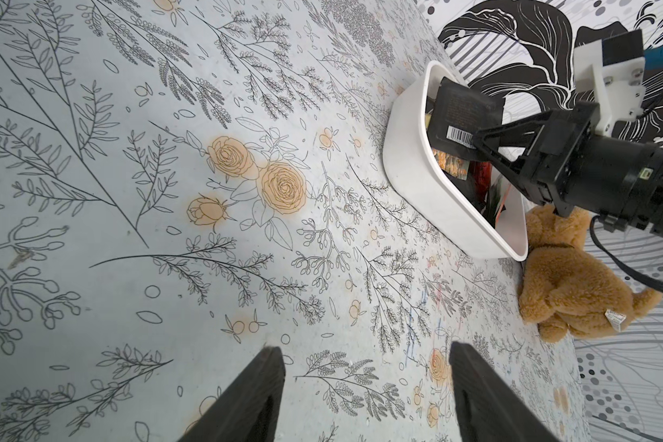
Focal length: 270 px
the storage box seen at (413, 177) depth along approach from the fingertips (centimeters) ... 19
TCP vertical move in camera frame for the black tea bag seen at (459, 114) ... up
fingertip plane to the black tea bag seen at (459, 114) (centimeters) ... 25
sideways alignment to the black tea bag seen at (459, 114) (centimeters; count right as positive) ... 11
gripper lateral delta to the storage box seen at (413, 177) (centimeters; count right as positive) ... 5
